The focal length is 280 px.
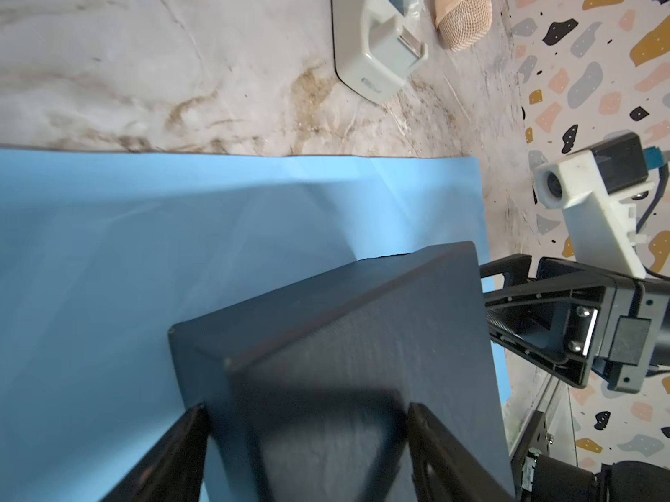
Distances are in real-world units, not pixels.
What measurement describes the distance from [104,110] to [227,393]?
0.112m

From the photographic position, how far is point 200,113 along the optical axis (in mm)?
131

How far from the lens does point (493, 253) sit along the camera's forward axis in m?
0.380

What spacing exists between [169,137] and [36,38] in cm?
4.8

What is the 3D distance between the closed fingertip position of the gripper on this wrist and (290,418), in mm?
23

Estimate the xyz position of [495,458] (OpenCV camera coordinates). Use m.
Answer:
(0.076, 0.094, 0.140)

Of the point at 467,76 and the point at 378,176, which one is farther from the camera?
the point at 467,76

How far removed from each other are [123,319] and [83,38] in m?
0.102

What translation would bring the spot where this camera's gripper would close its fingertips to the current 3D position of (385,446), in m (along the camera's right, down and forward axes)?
(0.027, 0.006, 0.002)

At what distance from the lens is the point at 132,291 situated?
4.09 inches

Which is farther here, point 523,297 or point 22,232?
point 523,297

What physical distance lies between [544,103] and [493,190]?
0.981ft

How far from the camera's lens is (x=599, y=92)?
0.526m

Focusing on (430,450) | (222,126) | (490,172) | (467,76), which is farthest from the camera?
(490,172)

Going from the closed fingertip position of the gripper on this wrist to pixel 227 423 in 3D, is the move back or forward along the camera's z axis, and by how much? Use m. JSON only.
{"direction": "back", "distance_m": 0.018}

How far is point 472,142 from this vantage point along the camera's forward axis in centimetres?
36.4

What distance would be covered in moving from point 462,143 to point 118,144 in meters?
0.336

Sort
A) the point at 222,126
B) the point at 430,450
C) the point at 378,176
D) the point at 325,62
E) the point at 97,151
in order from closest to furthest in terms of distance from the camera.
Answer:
1. the point at 430,450
2. the point at 97,151
3. the point at 222,126
4. the point at 325,62
5. the point at 378,176

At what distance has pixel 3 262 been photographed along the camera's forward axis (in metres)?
0.080

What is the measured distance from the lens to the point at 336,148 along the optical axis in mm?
194

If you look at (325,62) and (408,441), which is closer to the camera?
(408,441)

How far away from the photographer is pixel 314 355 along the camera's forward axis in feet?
0.263

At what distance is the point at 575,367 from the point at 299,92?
234 mm

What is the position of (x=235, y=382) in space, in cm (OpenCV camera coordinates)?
(-2.5, 3.0, 6.6)

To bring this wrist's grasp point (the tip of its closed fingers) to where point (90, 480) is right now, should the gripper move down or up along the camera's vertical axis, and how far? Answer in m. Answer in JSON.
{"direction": "down", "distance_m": 0.021}

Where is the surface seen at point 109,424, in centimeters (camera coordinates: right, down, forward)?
(-8.4, 6.0, 9.4)

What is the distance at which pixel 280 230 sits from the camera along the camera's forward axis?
15.5 centimetres
